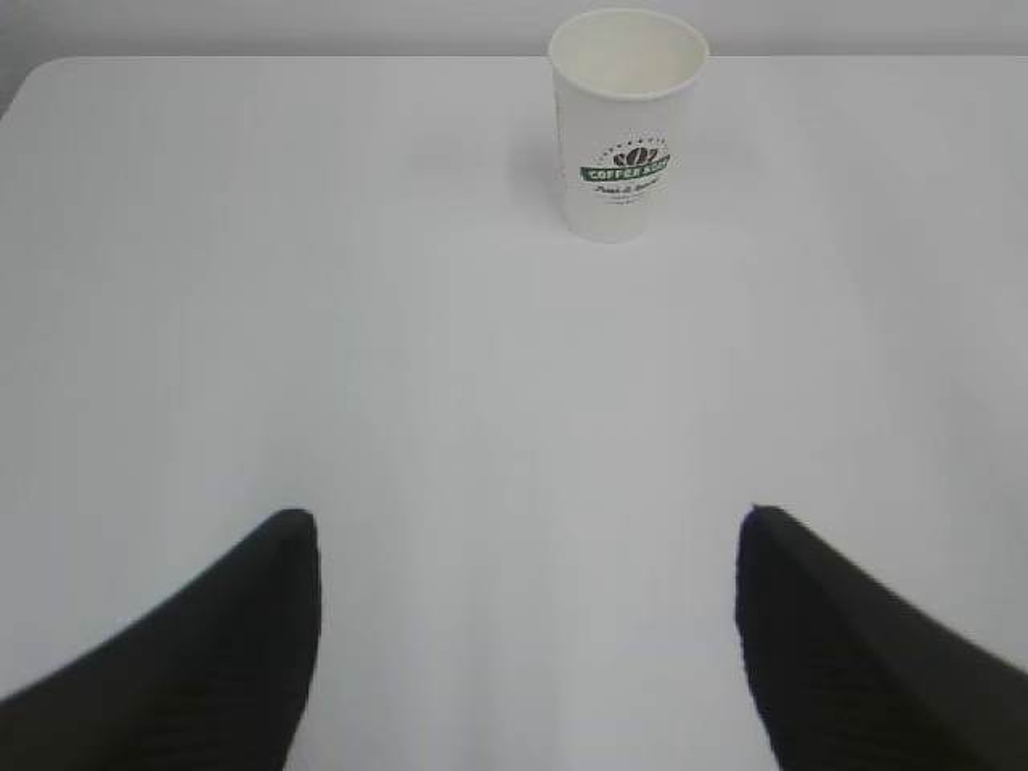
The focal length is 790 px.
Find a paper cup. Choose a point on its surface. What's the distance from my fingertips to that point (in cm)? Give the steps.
Where the fingertips would meet: pixel (530, 568), depth ≈ 12.0 cm
Paper cup: pixel (625, 119), depth ≈ 43.6 cm
Ahead = object depth - fingertip depth = 43.6 - 12.0 = 31.6 cm
Right of the fingertips ≈ 5.8 cm
Down from the fingertips ≈ -16.4 cm
Total distance = √(ahead² + right² + down²) = √(31.6² + 5.8² + (-16.4)²) = 36.1 cm
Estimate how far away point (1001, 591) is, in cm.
37.1
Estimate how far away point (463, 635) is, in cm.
35.4
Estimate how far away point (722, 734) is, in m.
0.329
